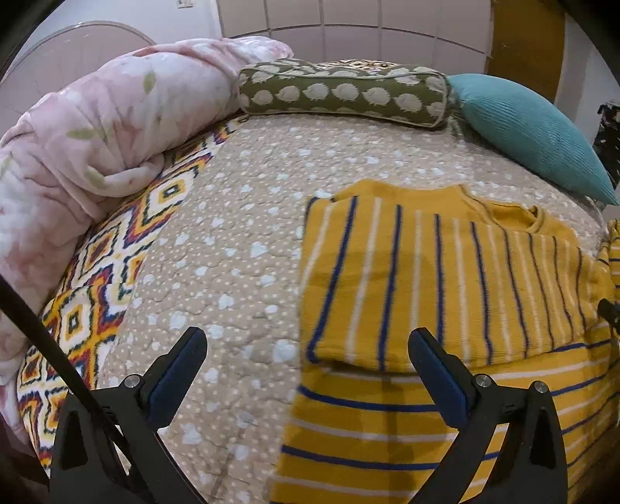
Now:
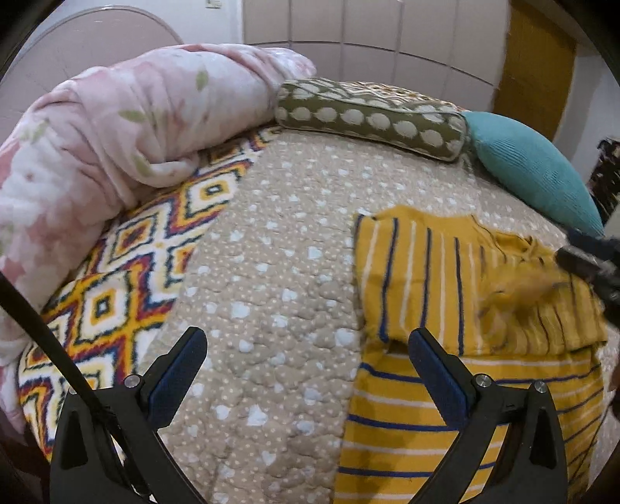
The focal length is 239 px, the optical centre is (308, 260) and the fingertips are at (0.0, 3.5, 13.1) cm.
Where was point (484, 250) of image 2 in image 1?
[477, 227]
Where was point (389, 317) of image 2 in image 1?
[326, 329]
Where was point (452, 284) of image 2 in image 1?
[430, 275]
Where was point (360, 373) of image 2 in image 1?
[298, 396]
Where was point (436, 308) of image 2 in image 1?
[404, 308]
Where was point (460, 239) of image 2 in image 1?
[443, 216]
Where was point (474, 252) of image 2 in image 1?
[462, 232]
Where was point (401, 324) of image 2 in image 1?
[350, 335]
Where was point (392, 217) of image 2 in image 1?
[351, 196]
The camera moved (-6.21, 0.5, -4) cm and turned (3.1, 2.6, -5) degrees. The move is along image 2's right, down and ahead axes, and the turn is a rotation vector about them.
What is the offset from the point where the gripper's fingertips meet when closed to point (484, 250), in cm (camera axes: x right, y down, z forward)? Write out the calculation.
In image 1: (477, 227)
Lens distortion: too large to triangulate
Depth ~ 23.7 cm
Right of the camera ~ 21.8 cm
Down from the camera ~ -1.3 cm
From the fingertips = (right, down, depth) - fingertips = (21.8, -1.3, 23.7) - (0.0, 3.5, 13.1) = (21.8, -4.8, 10.6) cm
Between the fingers? no
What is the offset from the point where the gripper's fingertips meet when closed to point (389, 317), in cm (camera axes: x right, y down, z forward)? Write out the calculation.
In image 1: (326, 329)
Lens distortion: small
With the camera's turn undone = (326, 329) rotated by (-3.1, -2.6, 5) degrees = (309, 344)
Shift in x = 309 - 389 = -80 px
Pixels from centre = 309 - 308 = 1 px
Depth = (focal length * move right - pixels from centre * move ahead) / shift = (239 * (-6.21) - 1 * (-4)) / (-80) = (-1484.19 - (-4)) / (-80) = -1480.19 / (-80) = 18.5 cm
Right of the camera ~ 6.6 cm
Down from the camera ~ 4.7 cm
From the fingertips = (right, down, depth) - fingertips = (6.6, 4.7, 18.5) - (0.0, 3.5, 13.1) = (6.6, 1.2, 5.4) cm
Between the fingers? no
